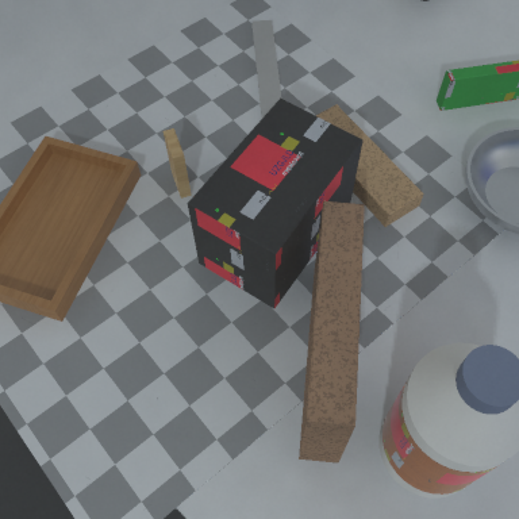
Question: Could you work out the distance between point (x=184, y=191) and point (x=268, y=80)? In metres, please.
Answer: 0.140

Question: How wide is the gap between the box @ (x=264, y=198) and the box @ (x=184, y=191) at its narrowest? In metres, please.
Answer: 0.042

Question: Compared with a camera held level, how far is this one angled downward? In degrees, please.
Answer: 61

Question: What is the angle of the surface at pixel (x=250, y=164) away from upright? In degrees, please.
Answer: 90

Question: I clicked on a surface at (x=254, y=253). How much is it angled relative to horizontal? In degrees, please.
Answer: 90

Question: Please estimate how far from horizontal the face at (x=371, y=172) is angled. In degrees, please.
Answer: 0

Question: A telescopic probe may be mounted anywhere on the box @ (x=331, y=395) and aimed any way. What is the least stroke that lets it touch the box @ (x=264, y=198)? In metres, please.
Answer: 0.007

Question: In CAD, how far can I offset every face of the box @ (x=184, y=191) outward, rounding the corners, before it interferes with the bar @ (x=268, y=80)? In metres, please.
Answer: 0.075

